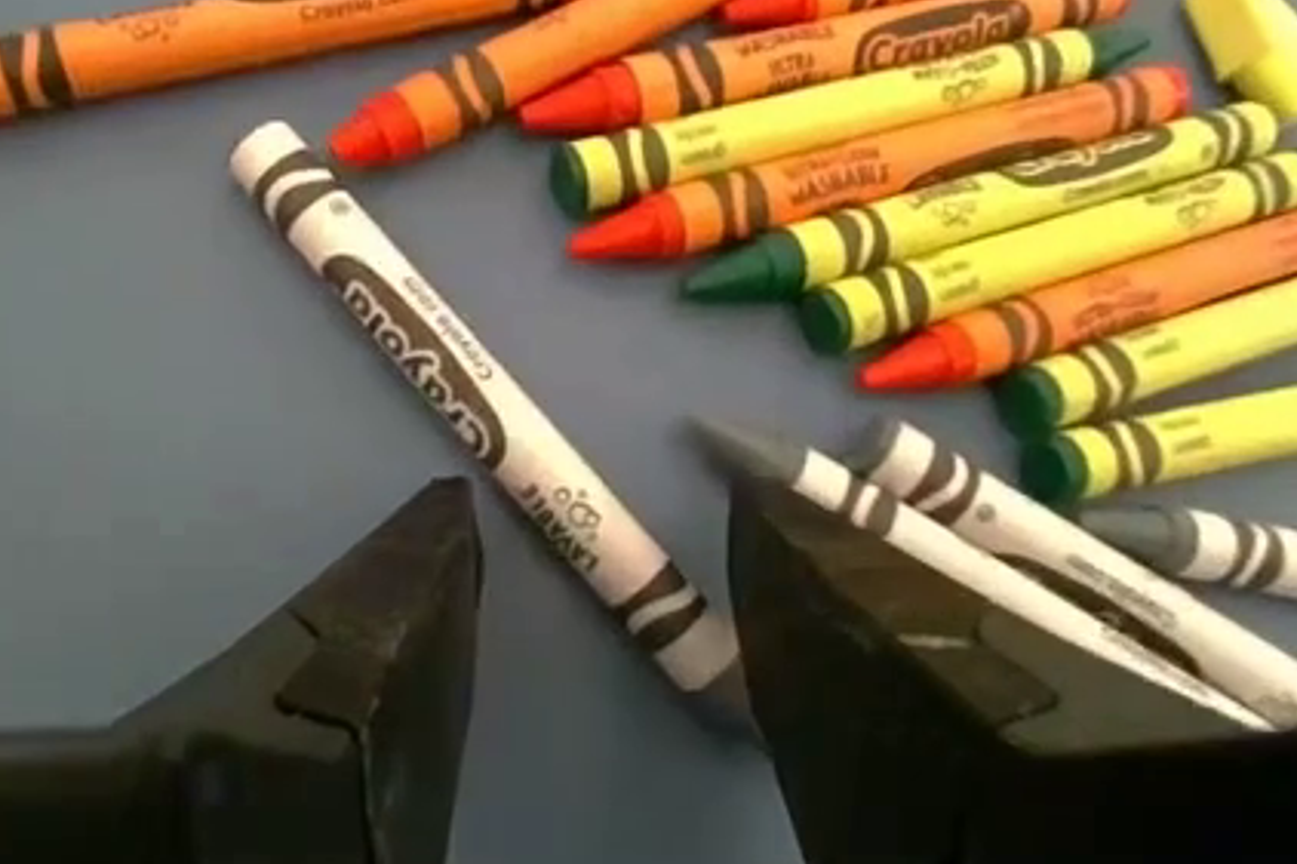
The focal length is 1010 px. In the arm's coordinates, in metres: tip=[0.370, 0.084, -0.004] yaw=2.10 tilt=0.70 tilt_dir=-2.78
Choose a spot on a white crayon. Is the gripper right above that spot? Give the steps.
White crayon: at (459, 401)
Where the gripper would land: (603, 541)
Offset right in the picture ≈ -0.017 m
Offset up in the picture ≈ 0.015 m
Picture right, in the arm's axes = (cos(yaw), sin(yaw)) = (cos(2.10), sin(2.10)) = (-0.505, 0.863)
Picture up, in the arm's axes = (-sin(yaw), cos(yaw)) = (-0.863, -0.505)
Move = offset right × picture right + offset up × picture up = -0.017 × (-0.505, 0.863) + 0.015 × (-0.863, -0.505) = (-0.004, -0.022) m
New position = tip + move = (0.370, 0.084) + (-0.004, -0.022) = (0.366, 0.062) m
Length of the move = √((-0.004)² + (-0.022)²) = 0.022 m
Lined up (within 0.02 m)? 0.022 ≥ 0.02, so no
